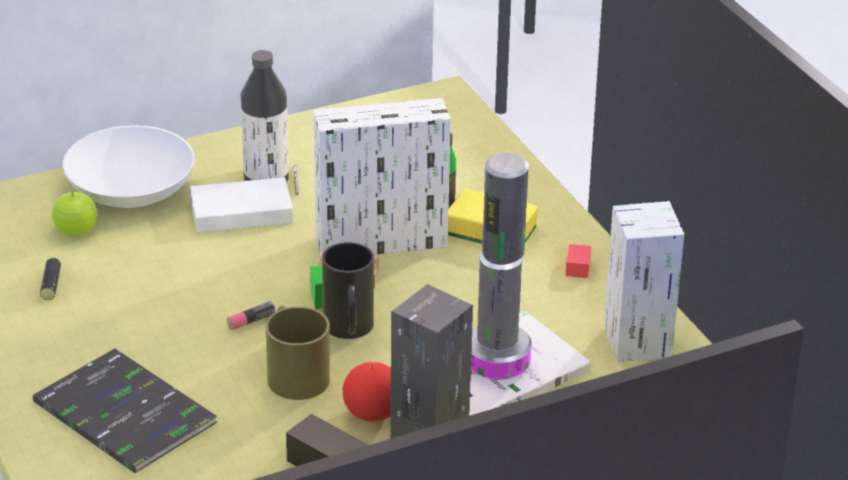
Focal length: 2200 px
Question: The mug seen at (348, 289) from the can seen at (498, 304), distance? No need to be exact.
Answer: 21 cm

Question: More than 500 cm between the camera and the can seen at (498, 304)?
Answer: no

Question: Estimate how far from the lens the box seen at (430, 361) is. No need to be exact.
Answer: 259 cm

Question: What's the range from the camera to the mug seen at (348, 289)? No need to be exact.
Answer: 282 cm

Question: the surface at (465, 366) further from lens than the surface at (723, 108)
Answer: no

